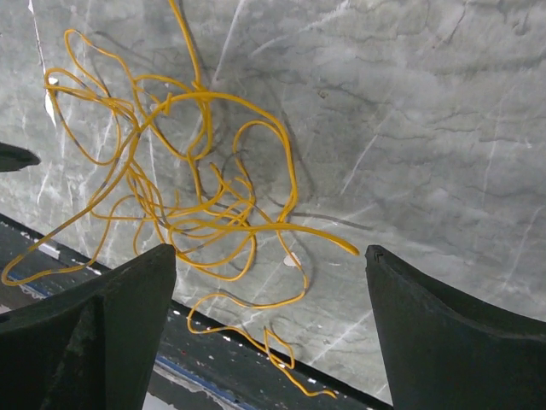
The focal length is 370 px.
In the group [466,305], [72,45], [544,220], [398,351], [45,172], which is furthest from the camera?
[45,172]

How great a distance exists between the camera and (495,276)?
0.490 feet

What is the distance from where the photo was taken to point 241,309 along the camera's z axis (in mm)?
231

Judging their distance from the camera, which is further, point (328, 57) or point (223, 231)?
point (223, 231)

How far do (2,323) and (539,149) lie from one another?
15.8cm

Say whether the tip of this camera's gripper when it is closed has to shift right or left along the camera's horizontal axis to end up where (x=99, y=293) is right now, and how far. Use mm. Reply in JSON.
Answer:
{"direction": "left", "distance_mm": 41}

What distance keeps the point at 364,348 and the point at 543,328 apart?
145 millimetres

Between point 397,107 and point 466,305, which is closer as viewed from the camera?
point 466,305

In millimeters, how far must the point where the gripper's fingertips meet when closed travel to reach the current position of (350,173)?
48

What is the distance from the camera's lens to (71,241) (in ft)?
0.948

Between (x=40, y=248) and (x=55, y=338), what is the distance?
11.35 inches

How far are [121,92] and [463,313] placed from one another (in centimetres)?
19.2

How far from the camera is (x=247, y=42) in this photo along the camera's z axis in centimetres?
15.6

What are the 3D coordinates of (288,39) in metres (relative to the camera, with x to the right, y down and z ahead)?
(0.006, -0.066, 0.147)

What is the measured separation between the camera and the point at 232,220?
7.98 inches

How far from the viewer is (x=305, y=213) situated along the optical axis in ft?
0.587

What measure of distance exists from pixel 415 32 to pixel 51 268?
32.7 cm

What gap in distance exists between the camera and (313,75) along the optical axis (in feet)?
0.488

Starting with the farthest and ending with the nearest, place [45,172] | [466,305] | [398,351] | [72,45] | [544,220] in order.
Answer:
[45,172] → [72,45] → [544,220] → [398,351] → [466,305]

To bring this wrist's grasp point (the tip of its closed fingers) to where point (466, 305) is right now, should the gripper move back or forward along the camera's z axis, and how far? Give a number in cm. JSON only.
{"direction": "back", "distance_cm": 6.8}

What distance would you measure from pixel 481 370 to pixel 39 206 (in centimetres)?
31.5

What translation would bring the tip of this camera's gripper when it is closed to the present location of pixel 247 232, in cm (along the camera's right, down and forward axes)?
(-1.2, -0.3, 5.2)

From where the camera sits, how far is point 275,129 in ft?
0.546

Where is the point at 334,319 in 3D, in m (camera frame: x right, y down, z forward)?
(0.033, 0.061, 0.199)

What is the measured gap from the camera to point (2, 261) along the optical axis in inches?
14.04

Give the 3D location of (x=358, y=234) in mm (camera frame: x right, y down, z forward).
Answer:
(40, 14, 170)

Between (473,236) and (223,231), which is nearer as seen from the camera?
(473,236)
